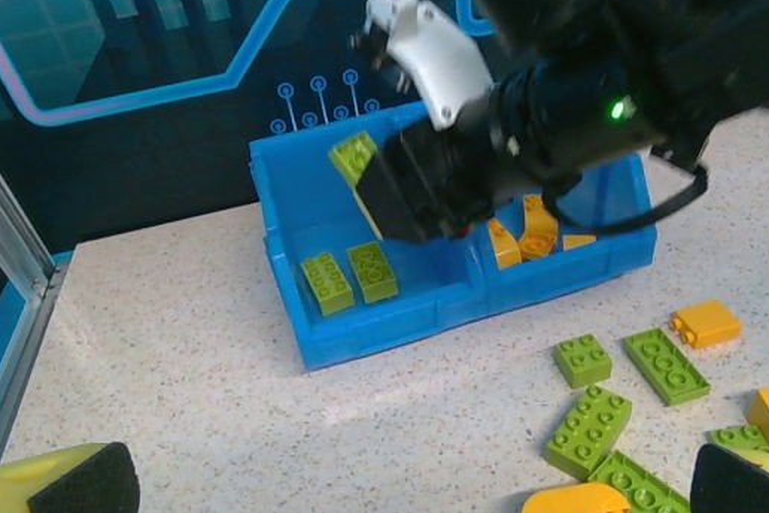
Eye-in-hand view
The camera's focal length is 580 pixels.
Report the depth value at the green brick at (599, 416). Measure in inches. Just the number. 15
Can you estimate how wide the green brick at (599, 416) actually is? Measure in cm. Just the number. 3
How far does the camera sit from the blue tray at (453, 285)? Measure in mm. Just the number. 464
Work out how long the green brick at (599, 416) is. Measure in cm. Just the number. 6
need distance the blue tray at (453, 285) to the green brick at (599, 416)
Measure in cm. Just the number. 15
